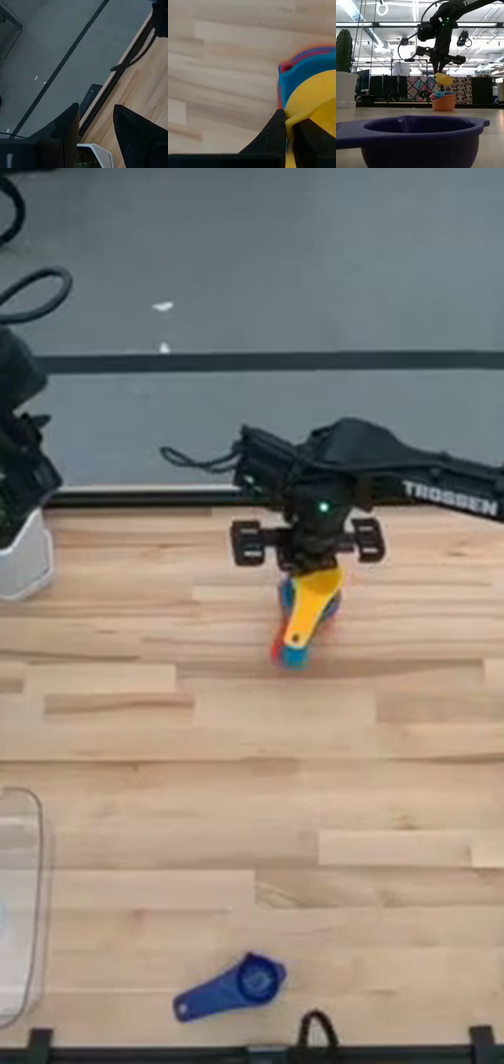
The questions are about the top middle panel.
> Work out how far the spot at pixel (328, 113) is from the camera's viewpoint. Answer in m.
0.129 m
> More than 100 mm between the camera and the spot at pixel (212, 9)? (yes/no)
yes
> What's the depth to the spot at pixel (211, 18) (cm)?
22.3 cm
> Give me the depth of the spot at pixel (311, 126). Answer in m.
0.078 m
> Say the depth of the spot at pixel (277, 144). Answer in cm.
6.3 cm
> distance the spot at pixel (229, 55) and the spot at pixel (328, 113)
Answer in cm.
14.5 cm
